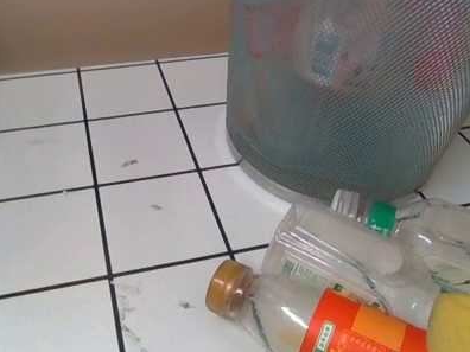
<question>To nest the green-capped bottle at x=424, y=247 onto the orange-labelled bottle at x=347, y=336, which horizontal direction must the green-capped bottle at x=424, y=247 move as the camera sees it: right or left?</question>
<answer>left</answer>
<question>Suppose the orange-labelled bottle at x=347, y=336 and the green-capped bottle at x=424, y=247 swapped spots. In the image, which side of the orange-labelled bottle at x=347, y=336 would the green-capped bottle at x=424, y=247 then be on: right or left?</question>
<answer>left</answer>
